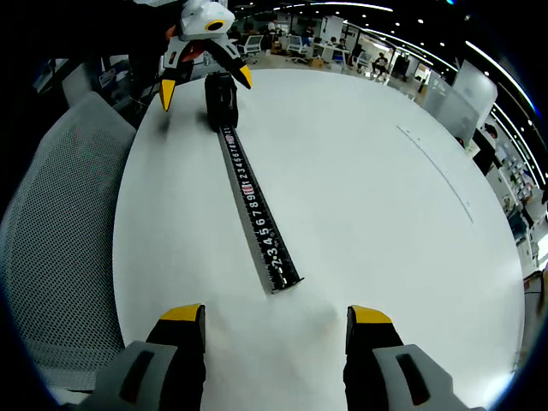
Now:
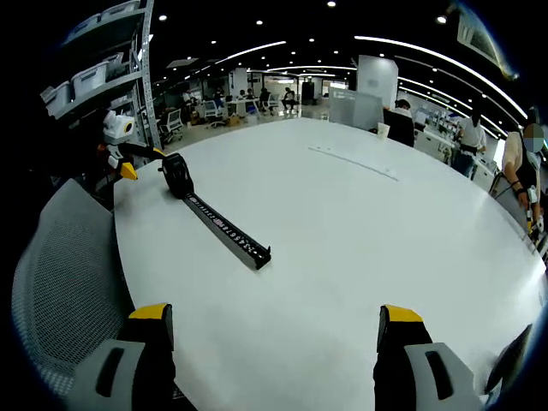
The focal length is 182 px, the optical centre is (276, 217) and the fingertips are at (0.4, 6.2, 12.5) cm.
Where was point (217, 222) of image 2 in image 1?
[246, 188]
